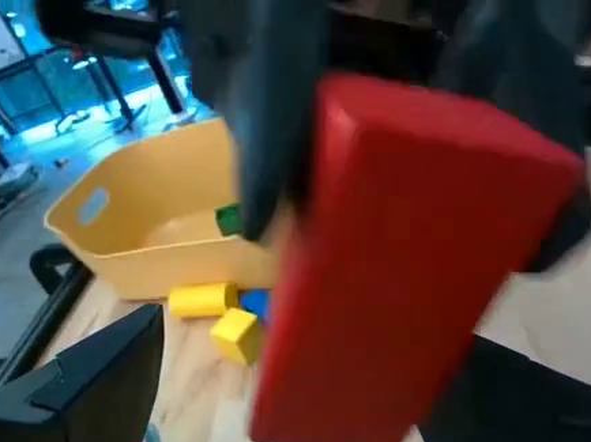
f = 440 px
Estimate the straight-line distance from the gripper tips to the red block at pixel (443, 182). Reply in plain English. The straight-line distance between the gripper tips and the red block at pixel (443, 182) is 2.5 inches.
